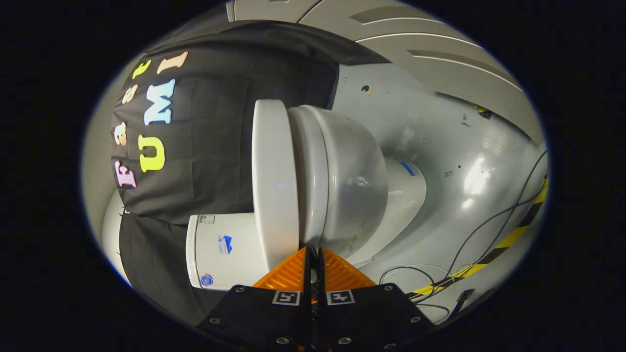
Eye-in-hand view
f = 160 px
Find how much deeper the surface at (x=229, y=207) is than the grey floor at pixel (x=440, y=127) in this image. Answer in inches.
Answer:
32.4 inches
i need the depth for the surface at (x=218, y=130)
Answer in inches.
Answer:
31.8 inches
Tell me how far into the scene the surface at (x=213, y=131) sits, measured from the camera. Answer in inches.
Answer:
31.6 inches
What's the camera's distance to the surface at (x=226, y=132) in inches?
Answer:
32.8 inches
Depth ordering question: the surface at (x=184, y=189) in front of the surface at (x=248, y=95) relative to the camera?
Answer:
nope
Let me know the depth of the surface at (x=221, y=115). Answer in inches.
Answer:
29.9 inches
